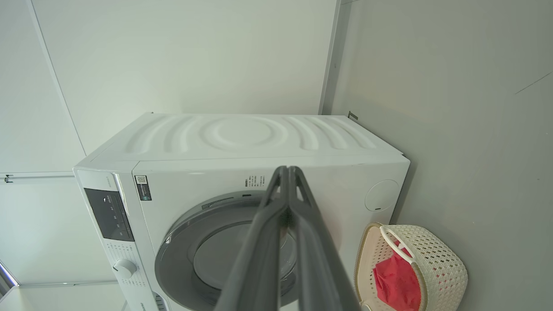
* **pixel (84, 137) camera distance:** 0.955 m
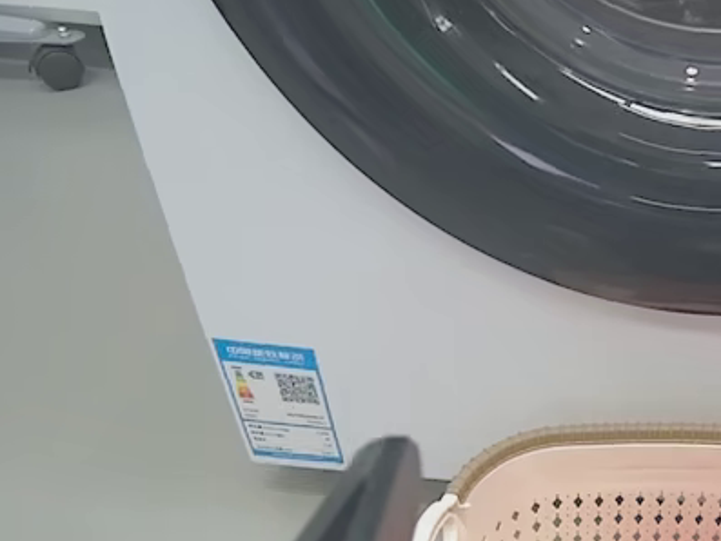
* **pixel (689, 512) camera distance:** 0.467 m
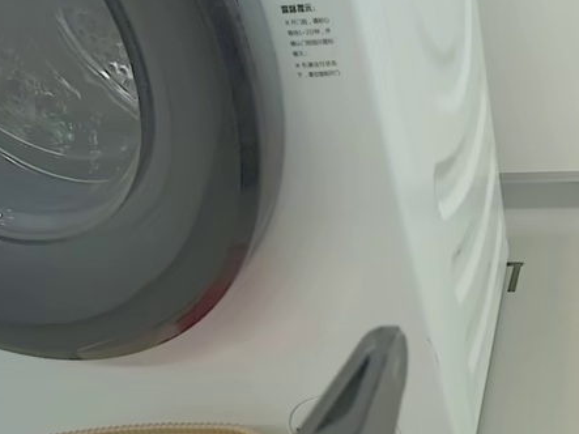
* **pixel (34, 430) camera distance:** 0.719 m
